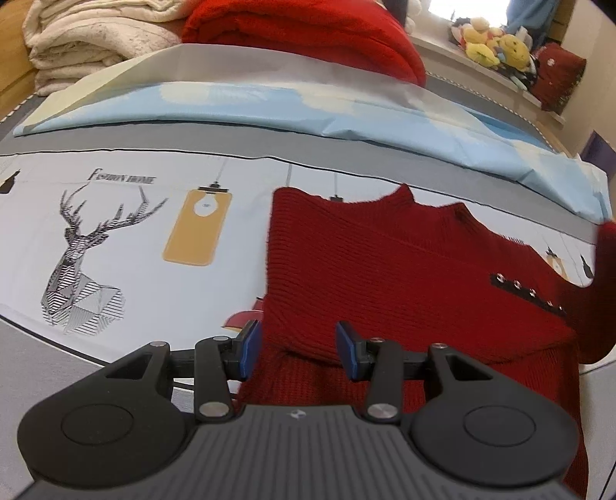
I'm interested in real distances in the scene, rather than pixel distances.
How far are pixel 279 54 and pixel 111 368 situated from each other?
62.6cm

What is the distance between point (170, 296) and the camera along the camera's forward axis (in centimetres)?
26.8

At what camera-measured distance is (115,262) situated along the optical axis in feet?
0.912

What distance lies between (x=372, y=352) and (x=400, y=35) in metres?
0.667

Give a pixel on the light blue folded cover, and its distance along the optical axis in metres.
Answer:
(270, 115), 0.470 metres

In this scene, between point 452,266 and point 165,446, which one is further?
point 452,266

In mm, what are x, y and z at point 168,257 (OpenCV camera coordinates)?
(-145, 0, 293)

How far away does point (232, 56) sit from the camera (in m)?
0.474

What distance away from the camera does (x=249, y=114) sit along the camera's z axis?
0.466m

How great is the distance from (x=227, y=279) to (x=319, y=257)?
97mm

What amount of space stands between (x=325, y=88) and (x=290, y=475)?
656 mm

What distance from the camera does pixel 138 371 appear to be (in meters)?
0.077

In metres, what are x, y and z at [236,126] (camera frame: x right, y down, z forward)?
(-0.113, -0.231, 0.462)

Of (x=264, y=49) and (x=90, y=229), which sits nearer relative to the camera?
(x=90, y=229)

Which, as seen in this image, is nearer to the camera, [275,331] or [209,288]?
[275,331]

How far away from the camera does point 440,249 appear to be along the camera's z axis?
342 millimetres

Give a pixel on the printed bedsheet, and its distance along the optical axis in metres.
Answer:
[116,239], 0.296 metres

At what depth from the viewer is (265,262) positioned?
308 millimetres

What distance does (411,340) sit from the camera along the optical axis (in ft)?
0.848

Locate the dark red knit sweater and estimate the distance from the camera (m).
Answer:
(404, 277), 0.304 m
